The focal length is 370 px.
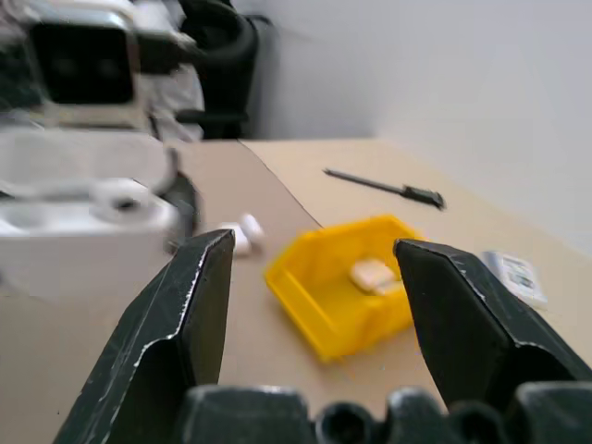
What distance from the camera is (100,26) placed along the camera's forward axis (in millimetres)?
148

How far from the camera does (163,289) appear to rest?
66mm

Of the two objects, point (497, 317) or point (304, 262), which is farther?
point (304, 262)

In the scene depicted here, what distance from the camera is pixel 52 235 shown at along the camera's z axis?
0.12m

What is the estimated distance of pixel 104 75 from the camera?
0.516 feet

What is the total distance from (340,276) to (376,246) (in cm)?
5.7

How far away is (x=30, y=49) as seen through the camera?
0.13m

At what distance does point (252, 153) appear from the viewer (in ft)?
2.54

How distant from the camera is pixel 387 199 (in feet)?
2.22

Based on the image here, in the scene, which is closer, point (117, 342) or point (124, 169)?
point (117, 342)

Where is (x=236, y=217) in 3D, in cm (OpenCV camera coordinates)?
(-7.9, -0.4, 52.9)

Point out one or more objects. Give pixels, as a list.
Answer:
- bin (338, 297)

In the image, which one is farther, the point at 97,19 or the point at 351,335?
the point at 351,335

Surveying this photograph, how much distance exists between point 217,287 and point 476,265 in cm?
5.4

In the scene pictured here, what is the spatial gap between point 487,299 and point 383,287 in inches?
14.46

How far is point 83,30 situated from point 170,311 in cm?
14.1

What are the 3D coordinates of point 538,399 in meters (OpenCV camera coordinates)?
(0.037, 0.027, 0.054)

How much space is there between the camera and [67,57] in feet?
0.48
